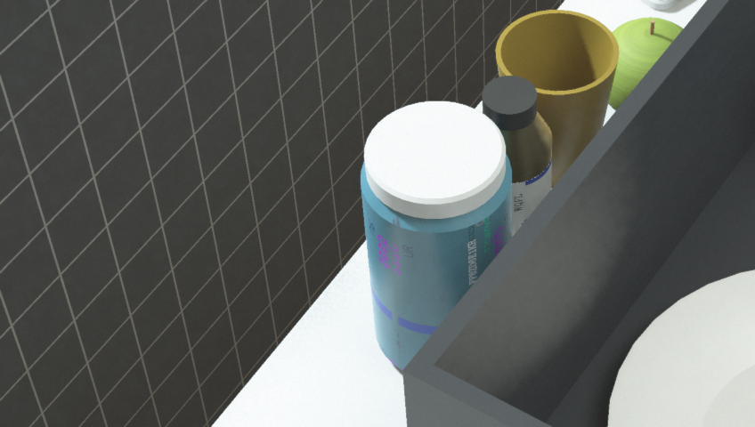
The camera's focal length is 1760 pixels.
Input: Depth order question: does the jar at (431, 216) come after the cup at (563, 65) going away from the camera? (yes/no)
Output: no
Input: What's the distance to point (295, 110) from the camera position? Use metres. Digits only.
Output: 1.599
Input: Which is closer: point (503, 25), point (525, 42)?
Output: point (525, 42)
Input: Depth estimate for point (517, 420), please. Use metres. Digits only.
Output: 0.752
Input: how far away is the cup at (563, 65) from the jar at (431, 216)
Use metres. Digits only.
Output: 0.227
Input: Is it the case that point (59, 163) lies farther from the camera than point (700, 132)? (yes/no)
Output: yes
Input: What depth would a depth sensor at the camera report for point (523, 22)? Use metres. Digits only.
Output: 1.033
